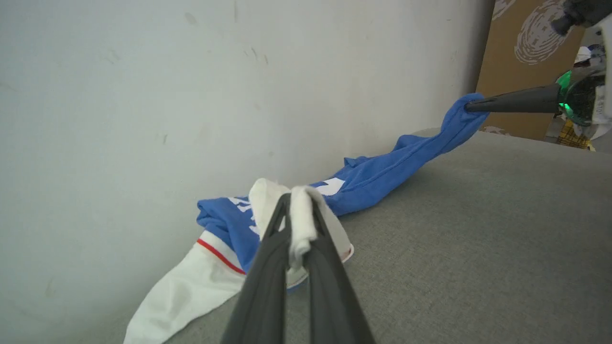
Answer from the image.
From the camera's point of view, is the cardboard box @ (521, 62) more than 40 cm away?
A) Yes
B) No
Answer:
A
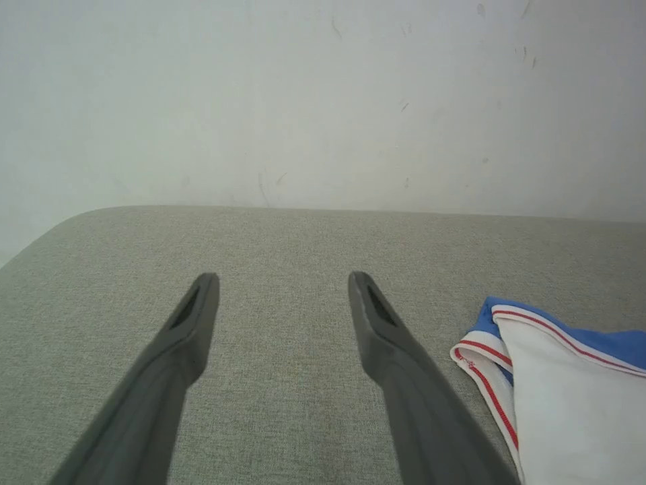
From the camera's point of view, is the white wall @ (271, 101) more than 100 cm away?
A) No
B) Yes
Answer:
A
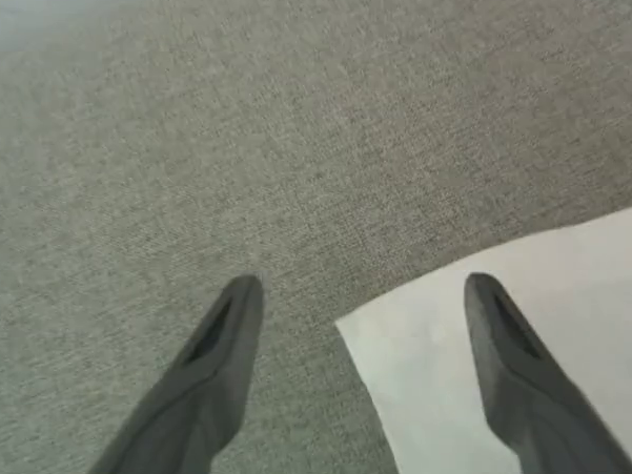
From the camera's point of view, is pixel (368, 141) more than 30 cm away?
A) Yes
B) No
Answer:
B
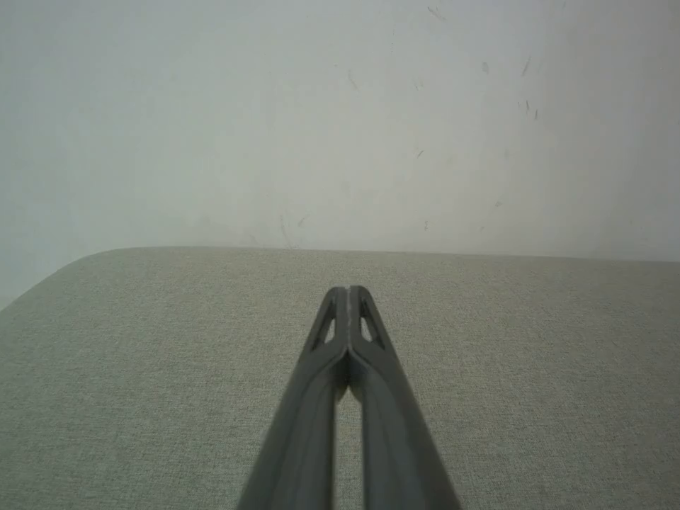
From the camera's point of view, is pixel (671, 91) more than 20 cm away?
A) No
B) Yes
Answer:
B
